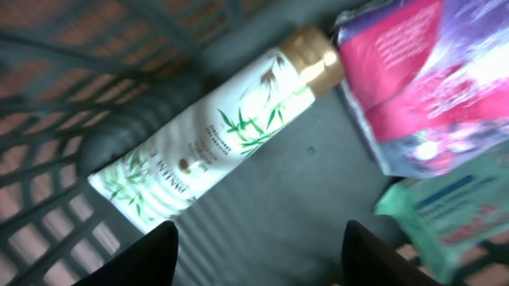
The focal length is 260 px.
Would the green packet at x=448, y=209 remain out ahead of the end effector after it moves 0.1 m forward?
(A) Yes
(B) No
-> (B)
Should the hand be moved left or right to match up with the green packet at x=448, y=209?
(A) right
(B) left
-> (A)
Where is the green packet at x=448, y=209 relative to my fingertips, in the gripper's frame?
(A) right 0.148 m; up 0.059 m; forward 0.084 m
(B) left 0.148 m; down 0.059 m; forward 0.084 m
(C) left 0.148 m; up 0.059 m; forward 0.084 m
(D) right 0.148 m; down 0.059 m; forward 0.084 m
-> (D)
